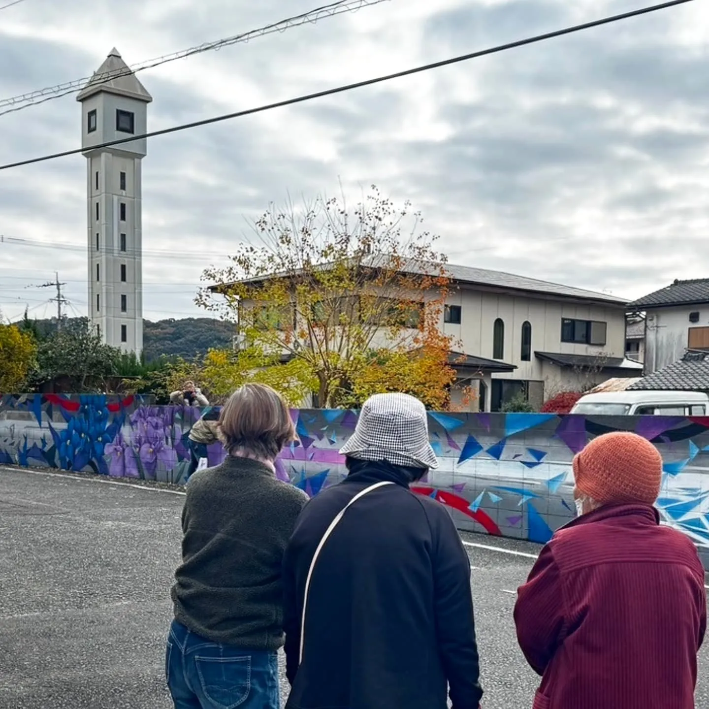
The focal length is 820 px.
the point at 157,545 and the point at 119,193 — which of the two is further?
the point at 119,193

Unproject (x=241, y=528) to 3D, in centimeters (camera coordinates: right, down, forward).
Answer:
(-38, 58, 275)

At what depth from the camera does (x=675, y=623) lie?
241cm

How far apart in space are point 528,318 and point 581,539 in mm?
36482

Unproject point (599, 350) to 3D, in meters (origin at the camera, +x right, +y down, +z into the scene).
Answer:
(12.09, -0.21, 40.41)

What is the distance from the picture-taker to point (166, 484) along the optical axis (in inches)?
601

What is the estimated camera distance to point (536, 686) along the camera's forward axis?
496cm

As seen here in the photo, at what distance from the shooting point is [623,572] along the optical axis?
7.88 ft

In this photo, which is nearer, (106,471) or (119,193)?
(106,471)

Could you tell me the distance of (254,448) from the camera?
9.39 feet

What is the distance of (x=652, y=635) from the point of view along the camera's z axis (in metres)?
2.39

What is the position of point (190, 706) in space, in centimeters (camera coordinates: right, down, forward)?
(-56, 119, 278)

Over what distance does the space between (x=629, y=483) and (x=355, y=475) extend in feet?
2.75

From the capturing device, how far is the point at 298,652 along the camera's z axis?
2.63 m

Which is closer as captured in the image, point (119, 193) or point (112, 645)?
point (112, 645)

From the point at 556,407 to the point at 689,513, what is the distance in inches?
907

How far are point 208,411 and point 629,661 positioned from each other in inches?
508

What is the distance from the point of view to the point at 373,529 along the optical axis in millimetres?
2416

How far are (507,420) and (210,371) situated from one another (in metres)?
9.97

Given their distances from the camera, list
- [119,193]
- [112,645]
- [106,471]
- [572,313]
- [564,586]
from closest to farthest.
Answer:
[564,586], [112,645], [106,471], [572,313], [119,193]

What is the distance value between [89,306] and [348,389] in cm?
5100

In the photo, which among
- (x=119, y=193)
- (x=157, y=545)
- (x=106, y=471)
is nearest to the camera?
(x=157, y=545)

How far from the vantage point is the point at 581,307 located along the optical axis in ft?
132
